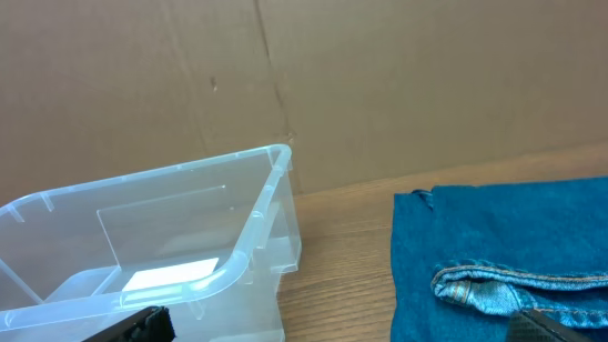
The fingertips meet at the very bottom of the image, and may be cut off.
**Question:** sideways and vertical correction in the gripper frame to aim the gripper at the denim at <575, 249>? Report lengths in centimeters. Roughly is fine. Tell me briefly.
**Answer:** It's 20cm right and 10cm down.

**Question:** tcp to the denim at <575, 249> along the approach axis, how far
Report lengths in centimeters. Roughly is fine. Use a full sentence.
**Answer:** Depth-wise, along the approach, the denim at <575, 249> lies in front of the fingers by 19cm.

